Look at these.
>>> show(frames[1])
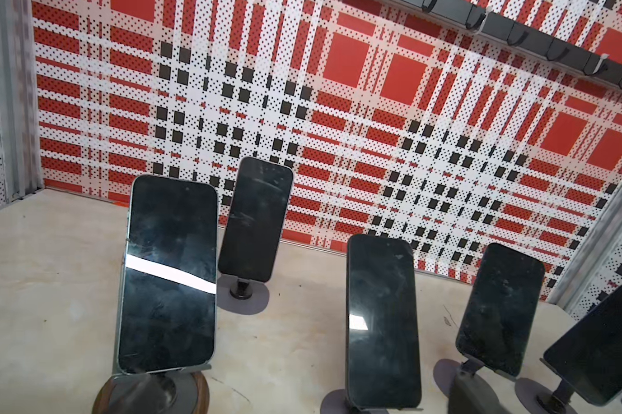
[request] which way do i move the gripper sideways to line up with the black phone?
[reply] right
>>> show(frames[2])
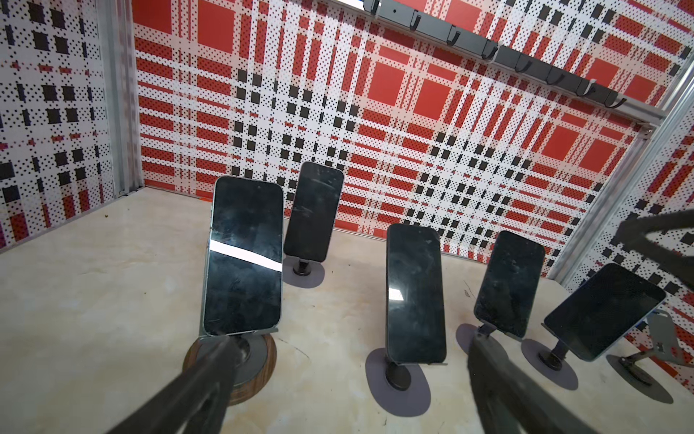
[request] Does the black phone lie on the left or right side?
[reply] right
